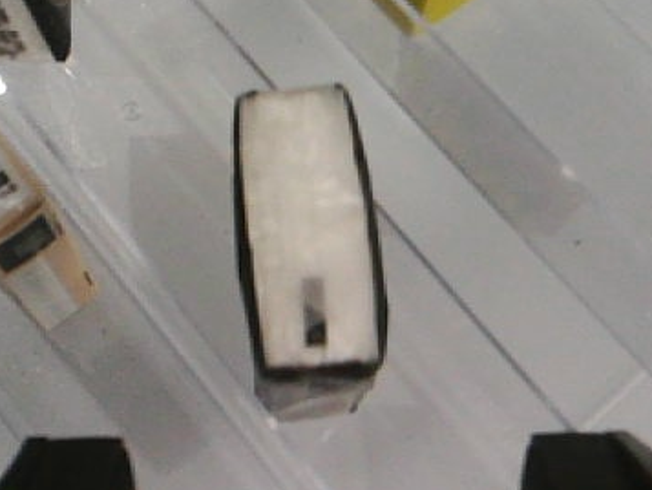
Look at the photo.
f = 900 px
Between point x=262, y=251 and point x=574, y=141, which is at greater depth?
point x=574, y=141

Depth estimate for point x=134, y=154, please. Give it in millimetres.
321

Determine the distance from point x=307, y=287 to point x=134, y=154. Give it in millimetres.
180

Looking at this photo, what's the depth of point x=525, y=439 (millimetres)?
304

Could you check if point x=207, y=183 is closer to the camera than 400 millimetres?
yes

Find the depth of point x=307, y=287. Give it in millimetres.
159

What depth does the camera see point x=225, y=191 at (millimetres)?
321

